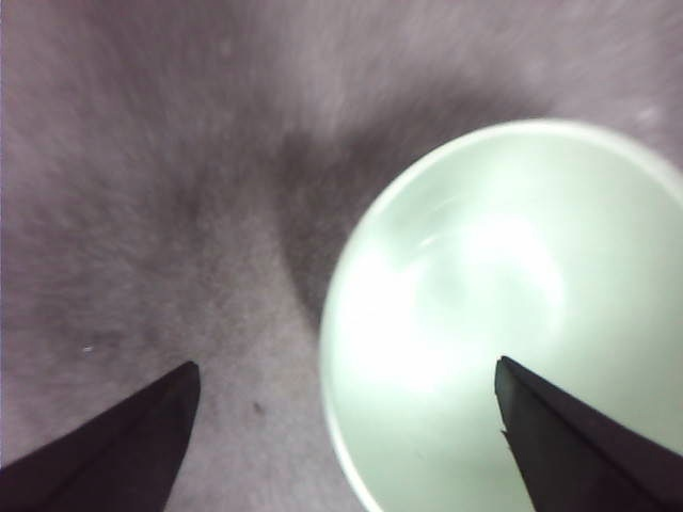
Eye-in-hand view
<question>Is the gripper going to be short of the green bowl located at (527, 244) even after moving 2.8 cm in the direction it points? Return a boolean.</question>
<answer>true</answer>
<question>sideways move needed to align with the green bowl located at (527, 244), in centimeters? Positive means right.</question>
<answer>6.6</answer>
